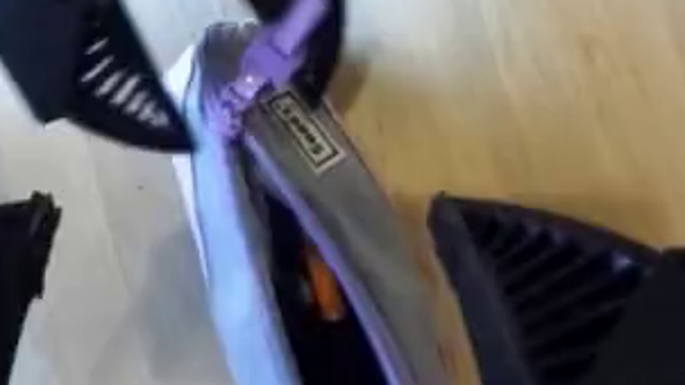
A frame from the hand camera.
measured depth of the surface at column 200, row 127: 314 millimetres
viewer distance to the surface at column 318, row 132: 331 millimetres
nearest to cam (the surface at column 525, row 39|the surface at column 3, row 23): the surface at column 3, row 23
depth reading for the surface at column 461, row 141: 395 millimetres
